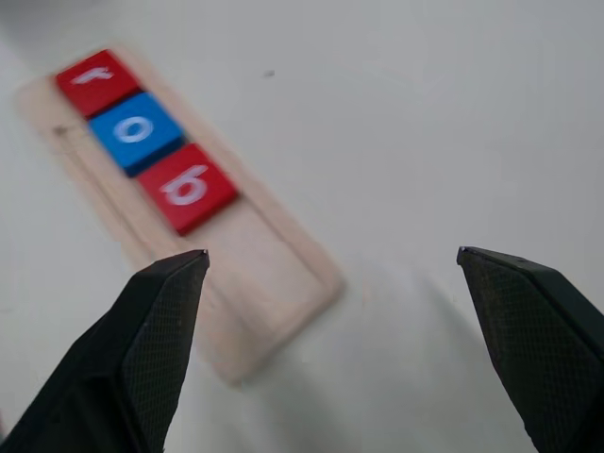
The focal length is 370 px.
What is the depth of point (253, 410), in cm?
13.2
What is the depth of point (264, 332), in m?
0.141
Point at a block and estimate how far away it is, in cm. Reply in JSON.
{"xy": [137, 131], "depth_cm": 16.5}
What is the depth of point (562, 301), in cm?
6.8
